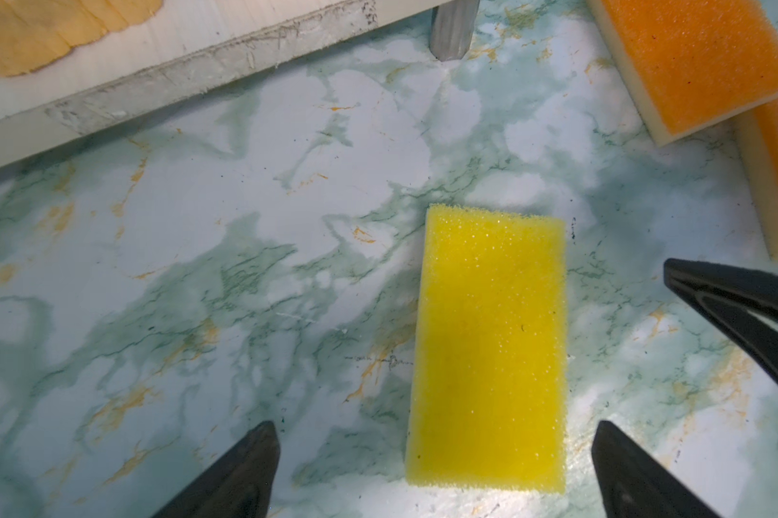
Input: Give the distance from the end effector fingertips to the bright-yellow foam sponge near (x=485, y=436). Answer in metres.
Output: Approx. 0.055 m.
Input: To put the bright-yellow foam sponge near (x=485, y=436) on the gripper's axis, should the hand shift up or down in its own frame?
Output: Down.
